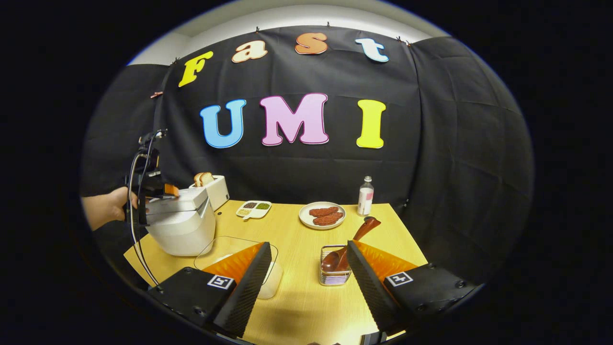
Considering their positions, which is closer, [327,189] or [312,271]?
[312,271]

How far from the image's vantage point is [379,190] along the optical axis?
2.848 feet

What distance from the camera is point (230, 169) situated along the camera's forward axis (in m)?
0.829

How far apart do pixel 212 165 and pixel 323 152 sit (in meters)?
0.678

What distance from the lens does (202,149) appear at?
78.1cm

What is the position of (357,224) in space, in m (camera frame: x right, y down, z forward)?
(0.203, 0.221, 0.575)

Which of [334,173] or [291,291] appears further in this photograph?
[334,173]

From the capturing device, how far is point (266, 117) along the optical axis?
2.445 feet

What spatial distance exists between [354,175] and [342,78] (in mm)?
639

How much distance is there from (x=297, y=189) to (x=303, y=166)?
0.507 feet

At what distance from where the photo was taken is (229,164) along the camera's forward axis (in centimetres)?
81.9

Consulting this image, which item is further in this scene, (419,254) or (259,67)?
(259,67)

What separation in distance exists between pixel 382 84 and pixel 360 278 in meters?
1.012

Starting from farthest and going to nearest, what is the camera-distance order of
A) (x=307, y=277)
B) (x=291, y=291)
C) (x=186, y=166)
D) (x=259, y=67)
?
(x=186, y=166) > (x=259, y=67) > (x=307, y=277) > (x=291, y=291)

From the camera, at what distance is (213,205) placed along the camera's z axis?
663 millimetres

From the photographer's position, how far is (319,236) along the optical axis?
515mm

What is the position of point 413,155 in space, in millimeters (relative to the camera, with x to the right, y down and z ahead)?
(671, -149, 803)

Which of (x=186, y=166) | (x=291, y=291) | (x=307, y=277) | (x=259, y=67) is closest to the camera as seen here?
(x=291, y=291)

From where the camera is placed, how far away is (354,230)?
538 millimetres

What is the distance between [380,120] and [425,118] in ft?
1.102

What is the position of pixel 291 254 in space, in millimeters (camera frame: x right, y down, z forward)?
(-51, 281, 426)

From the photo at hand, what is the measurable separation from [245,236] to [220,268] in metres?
0.498

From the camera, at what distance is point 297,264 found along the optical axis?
0.382m
